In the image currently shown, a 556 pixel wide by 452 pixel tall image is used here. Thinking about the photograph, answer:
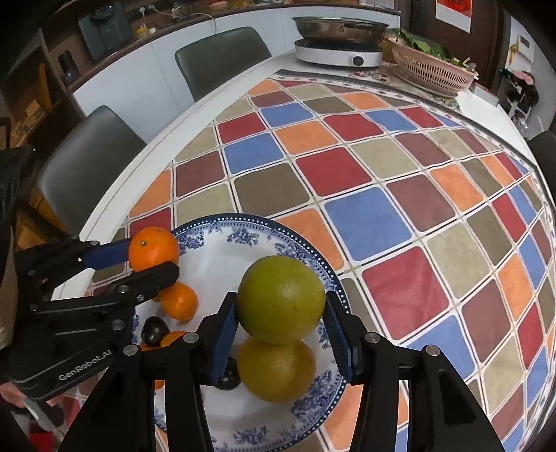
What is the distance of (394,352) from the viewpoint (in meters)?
0.063

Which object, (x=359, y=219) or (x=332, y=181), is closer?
(x=359, y=219)

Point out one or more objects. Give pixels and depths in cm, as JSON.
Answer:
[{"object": "big green citrus fruit", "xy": [280, 299], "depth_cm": 9.3}, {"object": "yellow-green fruit", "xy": [276, 370], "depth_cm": 10.4}]

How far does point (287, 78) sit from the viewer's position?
1.267 ft

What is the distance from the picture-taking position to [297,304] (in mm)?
93

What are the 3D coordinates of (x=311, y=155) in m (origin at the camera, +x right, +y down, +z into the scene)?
(0.037, -0.102, 0.243)

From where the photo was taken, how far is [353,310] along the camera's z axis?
15.6 centimetres

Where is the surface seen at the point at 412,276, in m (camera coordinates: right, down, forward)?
(0.115, 0.032, 0.160)

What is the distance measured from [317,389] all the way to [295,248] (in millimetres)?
112

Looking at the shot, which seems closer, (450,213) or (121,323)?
(121,323)

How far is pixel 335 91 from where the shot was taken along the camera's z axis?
1.073 feet

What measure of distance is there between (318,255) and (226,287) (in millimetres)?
81

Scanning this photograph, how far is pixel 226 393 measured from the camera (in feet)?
0.436

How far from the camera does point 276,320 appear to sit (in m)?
0.093

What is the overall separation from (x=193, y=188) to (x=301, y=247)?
15.8cm

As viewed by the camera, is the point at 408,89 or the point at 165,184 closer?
the point at 165,184

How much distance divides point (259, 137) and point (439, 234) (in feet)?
0.833

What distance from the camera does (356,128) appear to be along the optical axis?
0.262 meters
